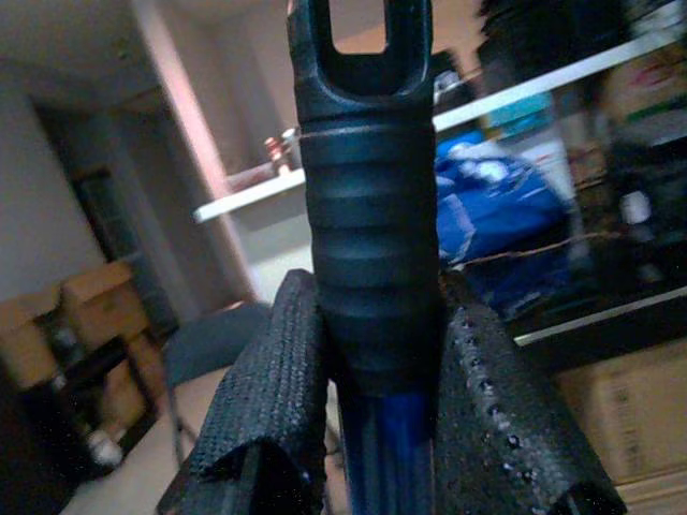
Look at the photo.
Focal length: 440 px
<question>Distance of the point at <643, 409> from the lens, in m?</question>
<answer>0.577 m</answer>
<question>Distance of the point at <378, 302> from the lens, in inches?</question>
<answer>2.9 in</answer>
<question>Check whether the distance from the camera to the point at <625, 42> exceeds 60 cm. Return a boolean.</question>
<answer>true</answer>
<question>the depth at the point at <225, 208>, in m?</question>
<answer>1.102 m</answer>
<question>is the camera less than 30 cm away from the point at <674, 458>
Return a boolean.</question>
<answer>false</answer>
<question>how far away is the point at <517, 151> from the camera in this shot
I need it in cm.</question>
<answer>103.0 cm</answer>
